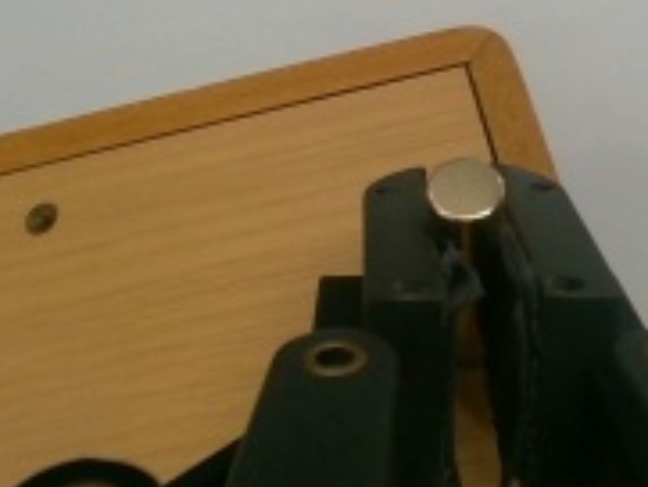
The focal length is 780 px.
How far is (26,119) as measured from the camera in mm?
238

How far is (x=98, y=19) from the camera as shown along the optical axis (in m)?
0.259

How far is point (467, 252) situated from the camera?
10.2 centimetres

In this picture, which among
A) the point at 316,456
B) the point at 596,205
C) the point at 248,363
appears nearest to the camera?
the point at 316,456

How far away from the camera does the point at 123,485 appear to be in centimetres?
6.3

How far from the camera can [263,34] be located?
0.791 ft

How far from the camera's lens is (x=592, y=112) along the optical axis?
201mm

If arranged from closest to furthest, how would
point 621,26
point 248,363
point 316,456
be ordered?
point 316,456 < point 248,363 < point 621,26

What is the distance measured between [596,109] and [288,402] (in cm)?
16.1

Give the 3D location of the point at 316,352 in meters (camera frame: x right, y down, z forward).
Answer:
(0.000, 0.010, 0.076)

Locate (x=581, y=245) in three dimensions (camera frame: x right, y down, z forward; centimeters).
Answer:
(3.0, 0.0, 8.8)

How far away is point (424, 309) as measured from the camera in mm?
82

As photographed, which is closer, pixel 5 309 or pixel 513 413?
pixel 513 413

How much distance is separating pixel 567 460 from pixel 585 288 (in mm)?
19

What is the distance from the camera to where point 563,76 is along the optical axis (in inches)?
8.30

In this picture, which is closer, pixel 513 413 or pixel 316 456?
pixel 316 456

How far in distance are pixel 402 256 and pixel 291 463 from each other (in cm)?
3.5

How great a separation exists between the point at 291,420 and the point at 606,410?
3.2cm

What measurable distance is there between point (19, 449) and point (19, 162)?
0.078 meters

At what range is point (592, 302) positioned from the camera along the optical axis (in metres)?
0.078

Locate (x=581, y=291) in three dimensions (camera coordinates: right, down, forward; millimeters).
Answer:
(27, 5, 79)

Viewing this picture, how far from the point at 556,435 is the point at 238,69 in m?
0.176

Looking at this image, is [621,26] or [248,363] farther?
[621,26]
